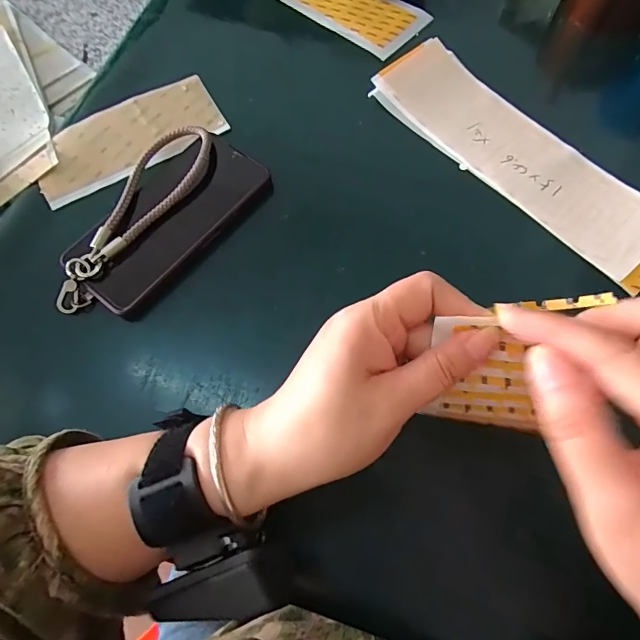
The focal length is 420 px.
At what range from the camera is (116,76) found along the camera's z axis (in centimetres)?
40.9

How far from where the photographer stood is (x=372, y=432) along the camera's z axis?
0.592ft

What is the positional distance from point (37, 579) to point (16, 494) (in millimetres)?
42

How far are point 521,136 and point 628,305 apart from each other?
25.2 cm

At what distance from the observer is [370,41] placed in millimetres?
412

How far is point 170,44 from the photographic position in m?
0.42

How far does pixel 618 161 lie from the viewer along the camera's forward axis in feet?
1.74

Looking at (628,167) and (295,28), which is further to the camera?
(628,167)

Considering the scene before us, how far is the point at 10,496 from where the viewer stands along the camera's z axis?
0.21 m

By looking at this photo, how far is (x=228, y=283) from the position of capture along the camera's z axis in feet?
1.08

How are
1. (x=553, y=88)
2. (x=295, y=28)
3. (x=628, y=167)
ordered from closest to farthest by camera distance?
1. (x=295, y=28)
2. (x=553, y=88)
3. (x=628, y=167)

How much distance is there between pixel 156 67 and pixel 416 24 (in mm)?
262

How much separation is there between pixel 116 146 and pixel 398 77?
0.27 meters

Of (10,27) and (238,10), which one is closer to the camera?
(238,10)

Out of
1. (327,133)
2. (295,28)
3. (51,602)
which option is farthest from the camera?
(295,28)

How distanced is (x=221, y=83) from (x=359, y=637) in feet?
1.62

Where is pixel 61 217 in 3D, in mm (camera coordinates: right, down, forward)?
(-217, -86, 363)

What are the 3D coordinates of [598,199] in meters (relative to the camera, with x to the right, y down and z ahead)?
(0.233, -0.101, 0.335)

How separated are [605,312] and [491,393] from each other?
0.06 meters

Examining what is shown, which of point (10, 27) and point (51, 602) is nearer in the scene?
point (51, 602)

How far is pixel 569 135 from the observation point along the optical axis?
52.2cm

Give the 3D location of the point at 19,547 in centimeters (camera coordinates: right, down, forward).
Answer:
(-13.6, 10.3, 19.7)

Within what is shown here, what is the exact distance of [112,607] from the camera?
8.38 inches
